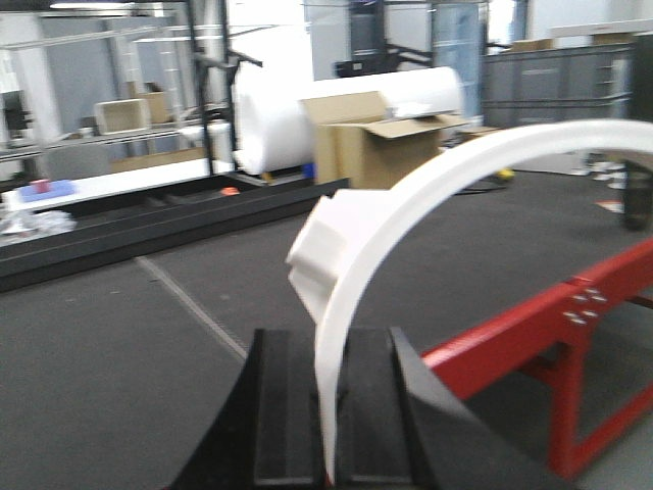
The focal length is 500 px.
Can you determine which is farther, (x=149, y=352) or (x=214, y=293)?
(x=214, y=293)

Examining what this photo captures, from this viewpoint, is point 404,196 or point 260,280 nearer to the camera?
point 404,196

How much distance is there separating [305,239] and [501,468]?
7.0cm

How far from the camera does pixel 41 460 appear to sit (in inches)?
25.46

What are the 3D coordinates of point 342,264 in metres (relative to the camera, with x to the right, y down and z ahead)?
(0.004, 0.008, 0.116)

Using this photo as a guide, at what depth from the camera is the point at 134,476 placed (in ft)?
2.003

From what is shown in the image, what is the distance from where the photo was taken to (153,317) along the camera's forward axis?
1015 millimetres

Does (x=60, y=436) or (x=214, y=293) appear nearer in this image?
(x=60, y=436)

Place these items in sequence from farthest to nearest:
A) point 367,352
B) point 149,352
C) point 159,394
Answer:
1. point 149,352
2. point 159,394
3. point 367,352

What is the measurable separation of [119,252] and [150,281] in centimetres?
20.0

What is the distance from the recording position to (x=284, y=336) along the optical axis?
11.4cm

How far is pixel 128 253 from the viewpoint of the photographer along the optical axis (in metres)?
1.353

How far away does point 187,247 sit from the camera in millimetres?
1427

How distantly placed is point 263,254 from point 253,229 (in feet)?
0.806

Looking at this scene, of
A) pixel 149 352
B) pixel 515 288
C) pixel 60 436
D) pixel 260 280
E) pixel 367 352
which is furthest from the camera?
pixel 260 280

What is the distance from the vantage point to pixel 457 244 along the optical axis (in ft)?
4.201

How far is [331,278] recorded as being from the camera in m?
0.120

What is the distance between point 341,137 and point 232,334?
1.023m

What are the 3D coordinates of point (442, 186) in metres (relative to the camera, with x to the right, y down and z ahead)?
(0.026, -0.009, 0.112)

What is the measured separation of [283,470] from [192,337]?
2.962 ft

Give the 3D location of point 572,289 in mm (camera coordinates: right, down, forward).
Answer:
(489, 121, 1013)

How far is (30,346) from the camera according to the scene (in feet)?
3.114

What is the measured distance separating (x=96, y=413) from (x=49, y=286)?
61.2 cm
